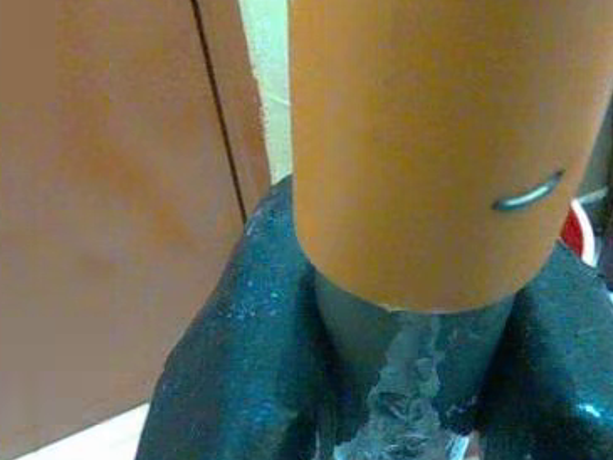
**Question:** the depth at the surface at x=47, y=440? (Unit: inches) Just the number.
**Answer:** 33.9

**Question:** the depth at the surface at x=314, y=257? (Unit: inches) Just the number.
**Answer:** 2.5

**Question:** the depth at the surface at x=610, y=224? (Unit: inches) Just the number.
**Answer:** 35.0

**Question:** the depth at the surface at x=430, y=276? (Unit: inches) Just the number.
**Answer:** 2.3

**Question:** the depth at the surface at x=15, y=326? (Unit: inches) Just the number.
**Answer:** 28.6

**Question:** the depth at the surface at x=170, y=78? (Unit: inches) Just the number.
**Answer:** 23.9

